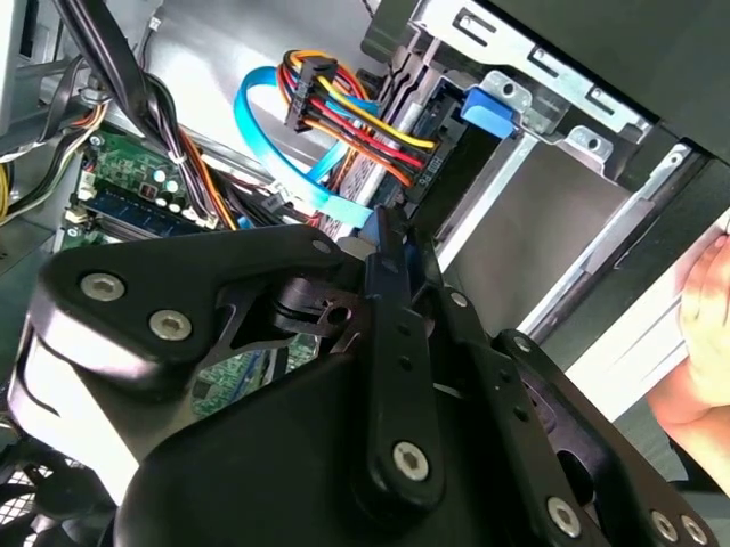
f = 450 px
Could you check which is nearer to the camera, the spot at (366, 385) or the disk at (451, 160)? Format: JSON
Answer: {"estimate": "spot at (366, 385)"}
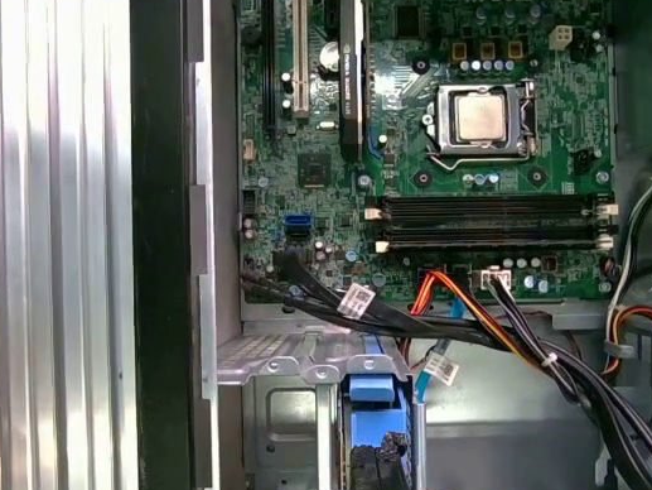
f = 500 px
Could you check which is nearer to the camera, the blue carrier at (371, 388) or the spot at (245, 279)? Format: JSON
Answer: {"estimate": "blue carrier at (371, 388)"}
